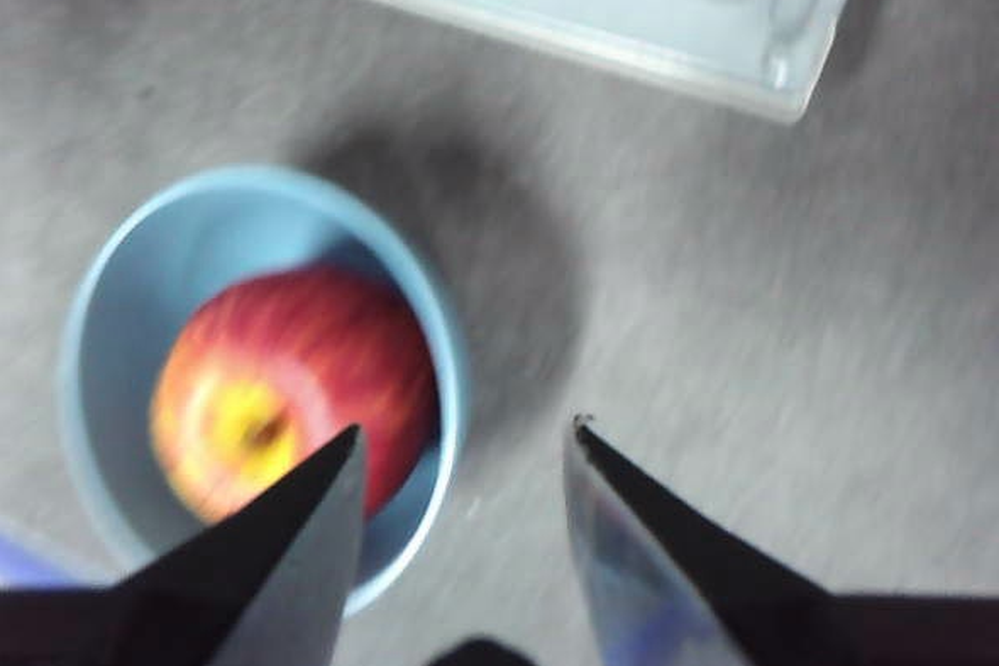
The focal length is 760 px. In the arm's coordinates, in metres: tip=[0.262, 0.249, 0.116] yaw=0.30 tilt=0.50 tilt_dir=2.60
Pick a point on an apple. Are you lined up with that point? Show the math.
Apple: pixel (305, 353)
Spot straight below the gripper: (584, 379)
Error right in the image ≈ -0.057 m
Error up in the image ≈ 0.010 m
Image right, in the arm's axes = (cos(yaw), sin(yaw)) = (cos(0.30), sin(0.30)) = (0.955, 0.296)
Image up, in the arm's axes = (-sin(yaw), cos(yaw)) = (-0.296, 0.955)
Move = error right × image right + error up × image up = -0.057 × (0.955, 0.296) + 0.010 × (-0.296, 0.955) = (-0.057, -0.007) m
New position = tip + move = (0.262, 0.249) + (-0.057, -0.007) = (0.205, 0.242) m
Length of the move = √((-0.057)² + (-0.007)²) = 0.057 m
Lined up (within 0.02 m)? 0.057 ≥ 0.02, so no
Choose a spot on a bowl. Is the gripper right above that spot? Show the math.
Bowl: pixel (226, 226)
Spot straight below the gripper: (584, 379)
Error right in the image ≈ -0.106 m
Error up in the image ≈ 0.045 m
Image right, in the arm's axes = (cos(yaw), sin(yaw)) = (cos(0.30), sin(0.30)) = (0.955, 0.296)
Image up, in the arm's axes = (-sin(yaw), cos(yaw)) = (-0.296, 0.955)
Move = error right × image right + error up × image up = -0.106 × (0.955, 0.296) + 0.045 × (-0.296, 0.955) = (-0.115, 0.012) m
New position = tip + move = (0.262, 0.249) + (-0.115, 0.012) = (0.147, 0.261) m
Length of the move = √((-0.115)² + 0.012²) = 0.116 m
Lined up (within 0.02 m)? 0.116 ≥ 0.02, so no
